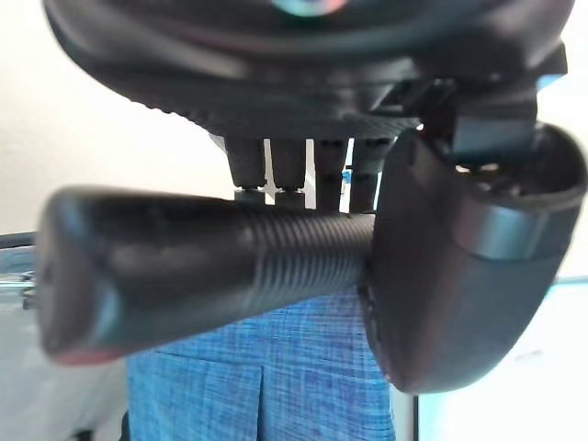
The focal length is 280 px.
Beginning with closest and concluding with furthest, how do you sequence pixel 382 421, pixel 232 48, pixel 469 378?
pixel 232 48
pixel 469 378
pixel 382 421

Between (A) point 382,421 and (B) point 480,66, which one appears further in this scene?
(A) point 382,421

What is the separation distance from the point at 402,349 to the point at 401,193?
0.129ft

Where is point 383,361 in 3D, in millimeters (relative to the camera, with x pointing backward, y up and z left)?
(-80, -37, -22)

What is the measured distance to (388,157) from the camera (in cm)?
7.0

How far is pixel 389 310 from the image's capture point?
0.073 meters

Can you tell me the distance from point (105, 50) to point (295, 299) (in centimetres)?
6.2

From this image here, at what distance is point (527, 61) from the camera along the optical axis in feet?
0.151

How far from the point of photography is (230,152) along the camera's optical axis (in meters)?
0.121

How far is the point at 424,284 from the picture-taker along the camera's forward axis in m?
0.060

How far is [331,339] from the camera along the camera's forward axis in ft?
0.417

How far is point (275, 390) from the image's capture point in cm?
13.5

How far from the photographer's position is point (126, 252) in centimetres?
4.5

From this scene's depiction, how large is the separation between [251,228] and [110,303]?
1.13 inches

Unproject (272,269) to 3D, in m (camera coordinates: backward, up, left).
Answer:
(-0.065, -0.009, 0.008)

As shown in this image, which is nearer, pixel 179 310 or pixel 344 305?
pixel 179 310

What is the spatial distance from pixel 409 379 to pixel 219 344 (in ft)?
0.377

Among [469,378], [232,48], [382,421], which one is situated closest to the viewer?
[232,48]

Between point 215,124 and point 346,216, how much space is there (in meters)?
0.046

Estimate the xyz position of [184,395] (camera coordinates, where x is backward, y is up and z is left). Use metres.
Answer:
(-0.165, -0.098, 0.073)

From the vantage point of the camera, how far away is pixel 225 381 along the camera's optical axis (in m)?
0.148

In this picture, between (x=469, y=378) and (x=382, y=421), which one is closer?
(x=469, y=378)

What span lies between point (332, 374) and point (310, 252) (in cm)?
7.9
